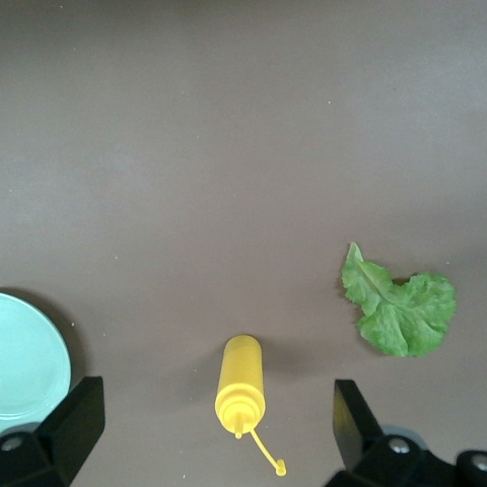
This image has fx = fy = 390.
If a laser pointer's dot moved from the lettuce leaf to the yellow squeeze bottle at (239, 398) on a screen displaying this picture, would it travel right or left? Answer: left
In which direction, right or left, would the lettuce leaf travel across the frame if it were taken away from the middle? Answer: right
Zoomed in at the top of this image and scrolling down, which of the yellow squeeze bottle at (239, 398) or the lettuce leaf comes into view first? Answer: the lettuce leaf
